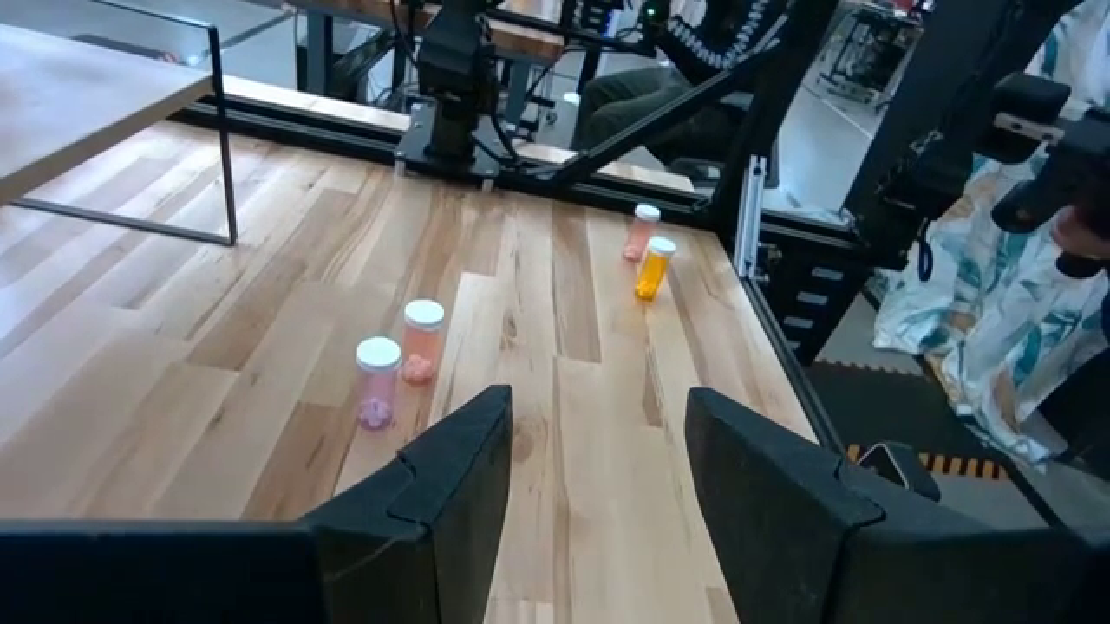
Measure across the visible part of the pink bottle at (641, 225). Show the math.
Real size ≈ 6.5 cm
Endpoints: (627, 259), (651, 205)
Size in the image = √((651 − 627)² + (259 − 205)²) = 59 px
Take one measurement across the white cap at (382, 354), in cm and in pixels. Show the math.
Real size ≈ 2.6 cm
Endpoints: (356, 354), (399, 354)
Size in the image = 399 − 356 = 43 px
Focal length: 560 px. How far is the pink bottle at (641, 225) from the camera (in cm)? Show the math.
Depth = focal length × real size / size in the image = 560 × 6.5 / 59 = 61.7 cm
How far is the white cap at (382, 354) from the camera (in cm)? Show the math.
Depth = focal length × real size / size in the image = 560 × 2.6 / 43 = 33.9 cm
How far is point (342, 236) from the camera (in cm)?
54.8
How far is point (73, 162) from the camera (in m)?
0.293
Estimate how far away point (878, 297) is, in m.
2.740
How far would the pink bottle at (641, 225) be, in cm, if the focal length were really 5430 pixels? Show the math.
Depth = focal length × real size / size in the image = 5430 × 6.5 / 59 = 598.2 cm
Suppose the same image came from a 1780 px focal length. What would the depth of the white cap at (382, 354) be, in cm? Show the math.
Depth = focal length × real size / size in the image = 1780 × 2.6 / 43 = 107.6 cm
